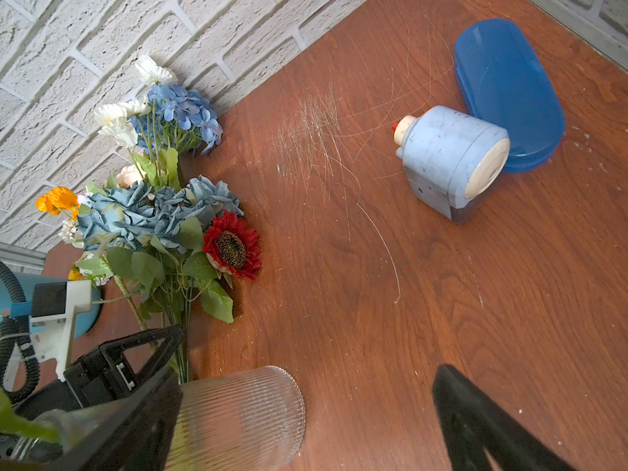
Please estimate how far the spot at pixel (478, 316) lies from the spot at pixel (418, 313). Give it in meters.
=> Roughly 0.048 meters
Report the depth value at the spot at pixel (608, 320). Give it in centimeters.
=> Roughly 19.5 centimeters
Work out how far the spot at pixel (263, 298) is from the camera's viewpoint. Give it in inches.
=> Roughly 13.3 inches
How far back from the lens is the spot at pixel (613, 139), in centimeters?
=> Roughly 22.2 centimeters
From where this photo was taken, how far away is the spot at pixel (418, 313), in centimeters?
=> Roughly 25.1 centimeters
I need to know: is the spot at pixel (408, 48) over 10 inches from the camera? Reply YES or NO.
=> YES
